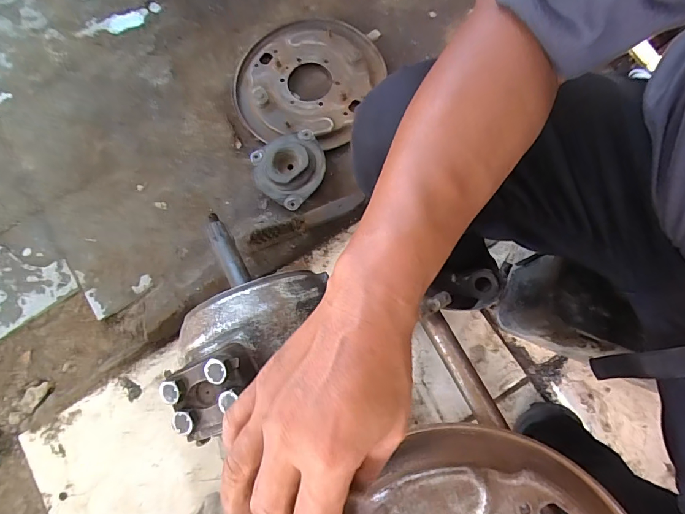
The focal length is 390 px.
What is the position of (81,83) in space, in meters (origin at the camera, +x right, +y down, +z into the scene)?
(-0.548, -0.364, 0.815)

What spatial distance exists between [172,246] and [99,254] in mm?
138

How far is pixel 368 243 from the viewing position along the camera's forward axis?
21.9cm

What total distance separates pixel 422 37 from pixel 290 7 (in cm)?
29.0

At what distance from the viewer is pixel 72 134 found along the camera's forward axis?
783 mm

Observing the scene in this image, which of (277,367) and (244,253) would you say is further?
(244,253)

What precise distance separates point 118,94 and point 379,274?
0.838 m

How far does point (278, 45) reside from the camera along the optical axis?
2.607ft

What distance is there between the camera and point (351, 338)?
20.2 centimetres

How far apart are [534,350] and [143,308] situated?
69.7cm

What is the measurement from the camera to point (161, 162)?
76.0 cm

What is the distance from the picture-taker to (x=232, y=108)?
780 millimetres

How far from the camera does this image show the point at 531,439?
32.0cm

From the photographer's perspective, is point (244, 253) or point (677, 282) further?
point (244, 253)

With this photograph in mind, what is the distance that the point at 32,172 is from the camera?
765 mm

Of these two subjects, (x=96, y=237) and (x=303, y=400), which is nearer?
(x=303, y=400)

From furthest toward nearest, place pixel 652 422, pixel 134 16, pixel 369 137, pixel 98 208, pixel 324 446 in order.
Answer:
pixel 134 16, pixel 98 208, pixel 652 422, pixel 369 137, pixel 324 446

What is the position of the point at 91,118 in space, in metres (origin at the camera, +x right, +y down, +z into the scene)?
(-0.513, -0.284, 0.792)

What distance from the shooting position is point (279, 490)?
19.6cm

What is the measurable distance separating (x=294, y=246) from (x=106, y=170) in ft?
1.327

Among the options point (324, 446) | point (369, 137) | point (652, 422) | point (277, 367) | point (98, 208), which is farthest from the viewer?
point (98, 208)

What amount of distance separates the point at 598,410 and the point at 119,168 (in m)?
0.976

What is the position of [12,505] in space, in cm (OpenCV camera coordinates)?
(-55.2, 41.6, 64.9)
